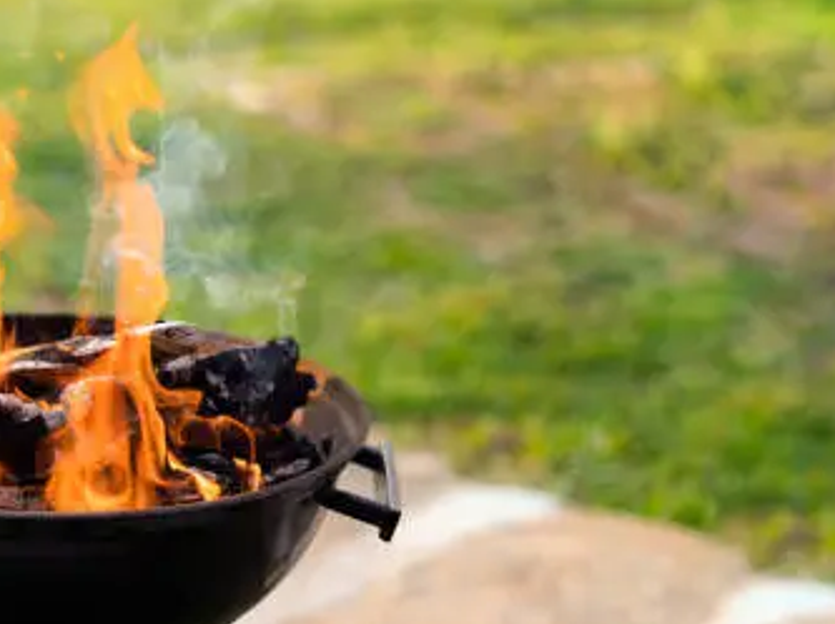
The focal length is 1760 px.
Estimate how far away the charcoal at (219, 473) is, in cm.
204.3
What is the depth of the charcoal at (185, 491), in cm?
198.9
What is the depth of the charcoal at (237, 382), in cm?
208.4
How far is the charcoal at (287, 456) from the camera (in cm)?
210.9
